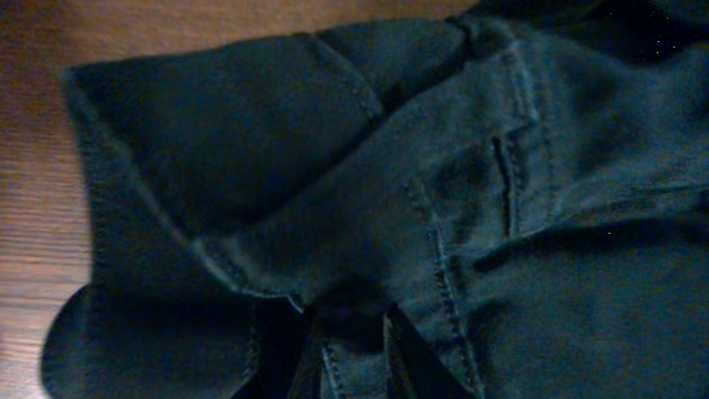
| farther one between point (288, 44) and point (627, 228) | Point (627, 228) |
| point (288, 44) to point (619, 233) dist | 146 millimetres |
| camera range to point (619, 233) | 143 millimetres |
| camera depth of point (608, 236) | 142 millimetres |
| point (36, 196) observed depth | 139 millimetres |
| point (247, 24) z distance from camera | 124 millimetres |
